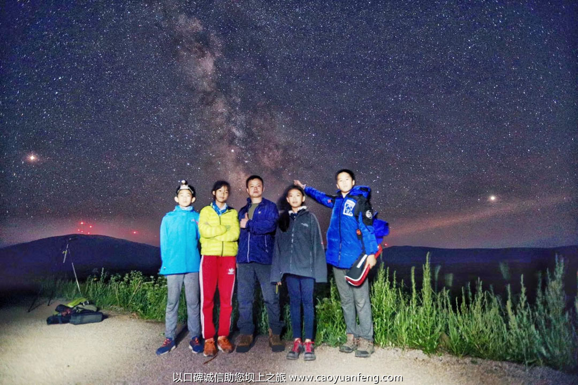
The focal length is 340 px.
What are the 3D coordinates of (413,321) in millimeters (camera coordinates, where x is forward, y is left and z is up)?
(4359, -1591, -1645)

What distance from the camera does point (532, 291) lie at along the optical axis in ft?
65.5

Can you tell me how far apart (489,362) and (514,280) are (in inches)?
1233

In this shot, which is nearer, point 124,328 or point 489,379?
point 489,379

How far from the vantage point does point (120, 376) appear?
344 centimetres

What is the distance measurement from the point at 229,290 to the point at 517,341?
3.40m

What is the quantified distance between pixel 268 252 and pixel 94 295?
5.00 meters

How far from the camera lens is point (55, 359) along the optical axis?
389 centimetres

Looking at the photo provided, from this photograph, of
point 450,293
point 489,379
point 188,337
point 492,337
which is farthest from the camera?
point 450,293

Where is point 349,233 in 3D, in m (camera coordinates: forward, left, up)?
(4.20, -0.75, -0.50)

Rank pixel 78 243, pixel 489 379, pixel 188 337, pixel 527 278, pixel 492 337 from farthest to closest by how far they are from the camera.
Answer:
pixel 78 243 → pixel 527 278 → pixel 188 337 → pixel 492 337 → pixel 489 379

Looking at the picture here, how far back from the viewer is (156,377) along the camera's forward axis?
3432 mm

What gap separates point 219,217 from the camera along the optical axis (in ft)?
14.4

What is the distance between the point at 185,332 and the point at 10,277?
1298 cm

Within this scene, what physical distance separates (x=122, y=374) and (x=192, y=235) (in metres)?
1.69

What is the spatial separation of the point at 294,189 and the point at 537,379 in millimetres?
3150

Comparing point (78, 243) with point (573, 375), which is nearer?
point (573, 375)

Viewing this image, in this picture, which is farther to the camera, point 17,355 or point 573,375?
point 17,355

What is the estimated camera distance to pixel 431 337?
411cm

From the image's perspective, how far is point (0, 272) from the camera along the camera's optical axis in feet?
71.4

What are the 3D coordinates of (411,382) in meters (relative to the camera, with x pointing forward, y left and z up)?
(3.28, -1.18, -1.82)

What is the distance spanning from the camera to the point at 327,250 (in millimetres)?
4375

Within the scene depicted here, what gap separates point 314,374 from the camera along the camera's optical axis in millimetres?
3469
